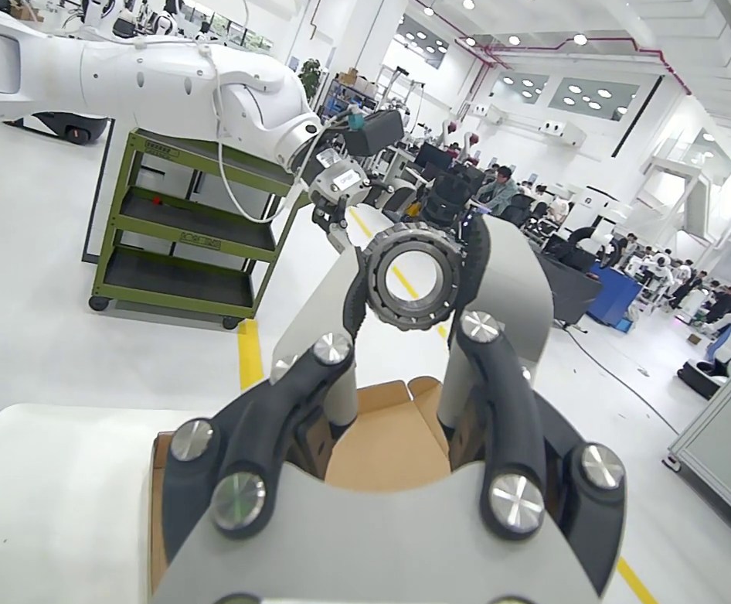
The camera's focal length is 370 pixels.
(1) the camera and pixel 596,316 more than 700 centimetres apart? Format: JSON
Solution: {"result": false}
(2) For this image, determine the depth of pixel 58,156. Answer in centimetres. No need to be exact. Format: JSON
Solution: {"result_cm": 239}
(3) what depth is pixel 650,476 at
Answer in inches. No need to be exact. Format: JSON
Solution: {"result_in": 75}
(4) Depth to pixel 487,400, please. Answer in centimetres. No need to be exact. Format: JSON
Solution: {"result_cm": 8}
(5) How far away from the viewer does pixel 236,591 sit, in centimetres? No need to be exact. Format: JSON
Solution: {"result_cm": 6}
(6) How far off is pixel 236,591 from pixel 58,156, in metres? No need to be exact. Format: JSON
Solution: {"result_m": 3.25}
